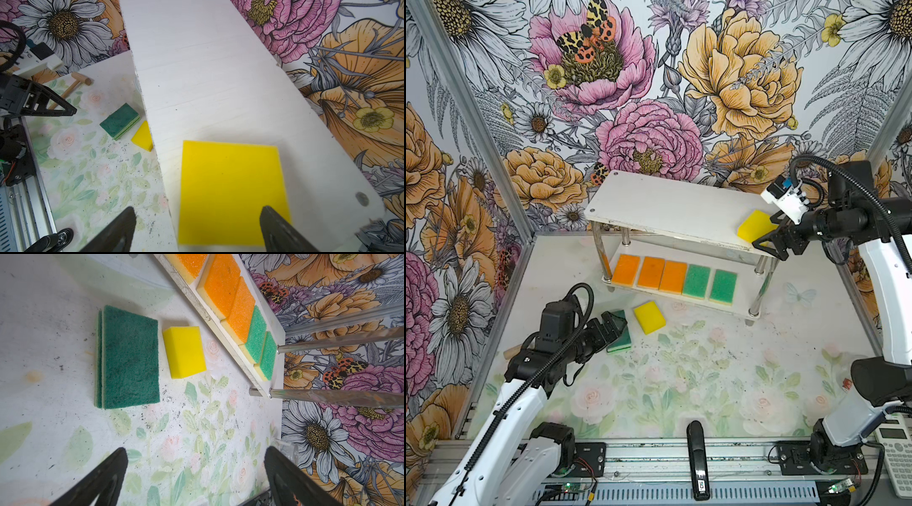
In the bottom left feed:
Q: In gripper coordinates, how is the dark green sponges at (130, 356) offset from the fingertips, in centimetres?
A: 8.2 centimeters left, 2.6 centimeters up and 11.3 centimeters forward to reach the dark green sponges at (130, 356).
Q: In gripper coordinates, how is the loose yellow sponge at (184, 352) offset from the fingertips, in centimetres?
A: 1.9 centimeters left, 0.7 centimeters up and 18.6 centimeters forward to reach the loose yellow sponge at (184, 352).
